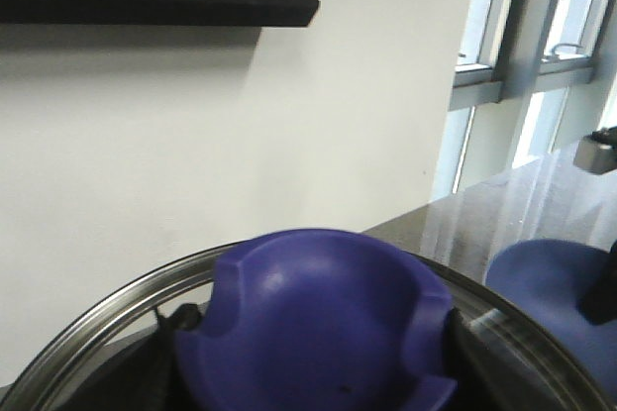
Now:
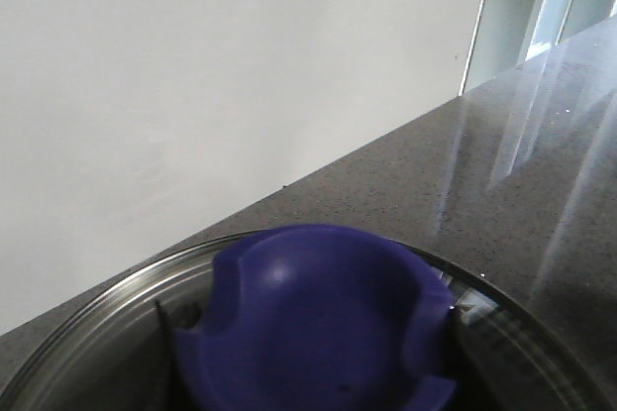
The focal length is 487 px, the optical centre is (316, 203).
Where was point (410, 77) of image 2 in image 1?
[383, 187]
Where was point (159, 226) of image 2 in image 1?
hidden
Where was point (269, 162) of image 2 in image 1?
hidden
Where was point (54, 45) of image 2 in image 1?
[112, 163]
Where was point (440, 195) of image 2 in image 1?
hidden
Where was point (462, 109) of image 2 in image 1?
[430, 215]
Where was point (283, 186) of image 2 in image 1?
hidden
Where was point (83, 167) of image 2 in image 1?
[118, 247]
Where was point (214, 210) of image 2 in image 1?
hidden
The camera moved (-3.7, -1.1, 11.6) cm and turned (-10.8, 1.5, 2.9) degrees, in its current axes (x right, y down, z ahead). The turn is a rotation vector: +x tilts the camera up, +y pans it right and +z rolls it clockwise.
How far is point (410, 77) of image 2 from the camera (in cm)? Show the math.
In image 1: (383, 187)
Lens distortion: small
With the camera's turn undone = (383, 187) rotated by (10.8, -1.5, -2.9) degrees = (368, 90)
Shift in x = 368 - 410 = -42 px
Pixels from centre = 368 - 316 = 52 px
Depth = (focal length * move right - pixels from centre * move ahead) / shift = (487 * (-3.7) - 52 * 11.6) / (-42) = (-1801.9 - 603.2) / (-42) = -2405.1 / (-42) = 57.3 cm
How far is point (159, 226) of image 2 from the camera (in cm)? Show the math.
In image 1: hidden, so can't triangulate
Depth ≈ 39.6 cm
